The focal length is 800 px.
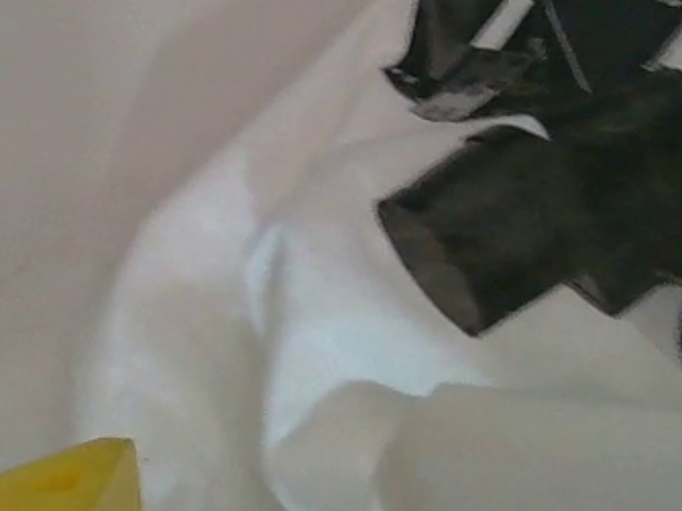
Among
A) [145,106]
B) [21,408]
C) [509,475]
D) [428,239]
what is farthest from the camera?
[145,106]

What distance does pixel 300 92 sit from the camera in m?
0.212

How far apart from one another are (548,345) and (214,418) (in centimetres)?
7.0

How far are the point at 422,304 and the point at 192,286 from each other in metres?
0.053

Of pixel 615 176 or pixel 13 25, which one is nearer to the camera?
pixel 615 176

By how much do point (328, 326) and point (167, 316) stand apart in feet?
0.129

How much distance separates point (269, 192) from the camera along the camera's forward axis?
0.651 ft

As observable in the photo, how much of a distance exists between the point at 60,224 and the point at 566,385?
0.128 meters

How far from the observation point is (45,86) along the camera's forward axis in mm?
215

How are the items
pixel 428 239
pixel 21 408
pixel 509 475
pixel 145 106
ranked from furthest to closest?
pixel 145 106
pixel 21 408
pixel 428 239
pixel 509 475

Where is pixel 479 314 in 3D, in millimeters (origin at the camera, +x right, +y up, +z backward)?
(27, -12, -167)

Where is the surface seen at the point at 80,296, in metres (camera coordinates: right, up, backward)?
(-0.066, -0.010, -0.199)

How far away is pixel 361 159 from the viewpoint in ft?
0.580

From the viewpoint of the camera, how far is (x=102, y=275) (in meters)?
0.201

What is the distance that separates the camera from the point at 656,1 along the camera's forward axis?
7.83 inches

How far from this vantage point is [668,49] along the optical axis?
190mm

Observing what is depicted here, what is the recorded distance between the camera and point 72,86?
0.216 metres

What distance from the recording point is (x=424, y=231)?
6.62 inches

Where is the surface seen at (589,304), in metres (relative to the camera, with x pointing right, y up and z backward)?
(0.049, -0.009, -0.168)

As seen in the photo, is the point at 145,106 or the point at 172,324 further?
the point at 145,106

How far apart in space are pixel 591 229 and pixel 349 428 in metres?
0.065

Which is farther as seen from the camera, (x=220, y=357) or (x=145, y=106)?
(x=145, y=106)

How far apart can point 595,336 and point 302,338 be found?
5.8cm
